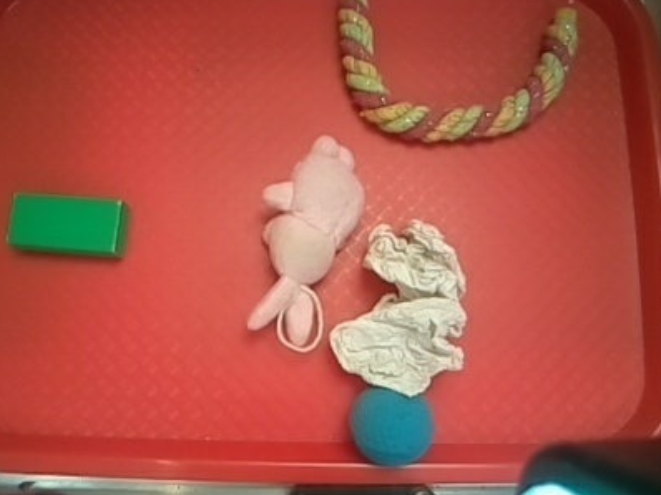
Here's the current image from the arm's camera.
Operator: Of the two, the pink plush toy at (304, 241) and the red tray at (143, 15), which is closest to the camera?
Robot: the pink plush toy
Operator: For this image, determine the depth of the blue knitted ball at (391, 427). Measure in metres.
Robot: 0.256 m
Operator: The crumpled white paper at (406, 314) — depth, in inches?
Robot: 10.3 in
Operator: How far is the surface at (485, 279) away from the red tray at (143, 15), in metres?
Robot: 0.243 m
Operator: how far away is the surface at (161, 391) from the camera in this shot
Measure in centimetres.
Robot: 27.8 cm
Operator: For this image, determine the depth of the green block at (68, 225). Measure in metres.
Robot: 0.283 m
